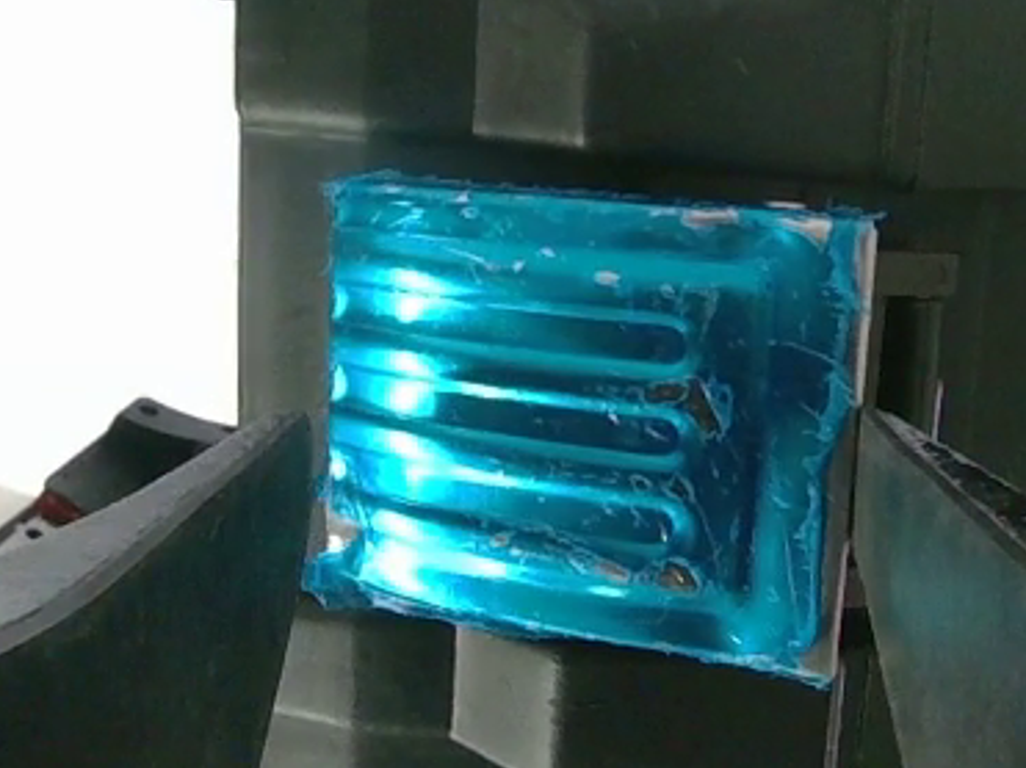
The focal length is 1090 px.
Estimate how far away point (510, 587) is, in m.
0.152
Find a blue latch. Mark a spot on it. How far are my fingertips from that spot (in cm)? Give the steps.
Where the fingertips would meet: pixel (576, 428), depth ~ 14.9 cm
Blue latch: pixel (573, 341), depth ~ 14.5 cm
Ahead = object depth - fingertip depth = 14.5 - 14.9 = -0.4 cm
Right of the fingertips ~ 0.0 cm
Down from the fingertips ~ -1.2 cm
Straight-line distance = sqrt(ahead**2 + right**2 + down**2) = sqrt((-0.4)**2 + 0.0**2 + (-1.2)**2) = 1.3 cm
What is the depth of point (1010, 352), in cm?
19.6
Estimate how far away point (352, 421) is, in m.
0.157
